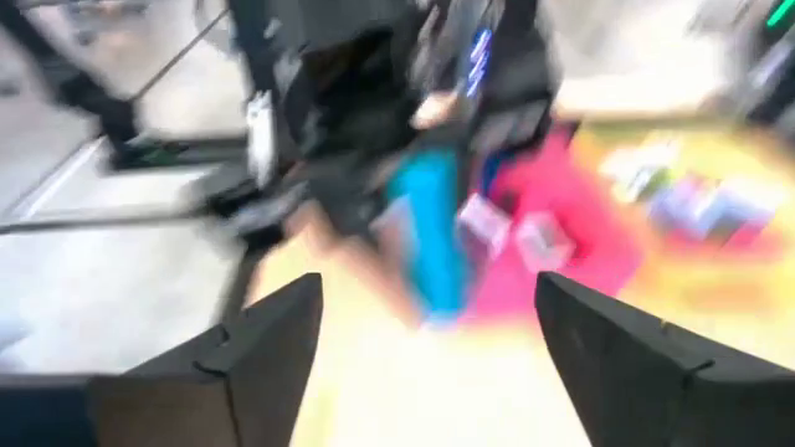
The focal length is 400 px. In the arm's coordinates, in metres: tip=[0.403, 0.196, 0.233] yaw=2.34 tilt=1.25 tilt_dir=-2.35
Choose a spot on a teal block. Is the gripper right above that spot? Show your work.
Teal block: at (427, 242)
Going straight down, the gripper lands: below the image
Error right in the image ≈ 0.001 m
Error up in the image ≈ 0.050 m
Image right, in the arm's axes = (cos(yaw), sin(yaw)) = (cos(2.34), sin(2.34)) = (-0.696, 0.718)
Image up, in the arm's axes = (-sin(yaw), cos(yaw)) = (-0.718, -0.696)
Move = error right × image right + error up × image up = 0.001 × (-0.696, 0.718) + 0.050 × (-0.718, -0.696) = (-0.037, -0.034) m
New position = tip + move = (0.403, 0.196) + (-0.037, -0.034) = (0.366, 0.162) m
Distance to move = √((-0.037)² + (-0.034)²) = 0.050 m
Lined up (within 0.02 m)? 0.050 ≥ 0.02, so no
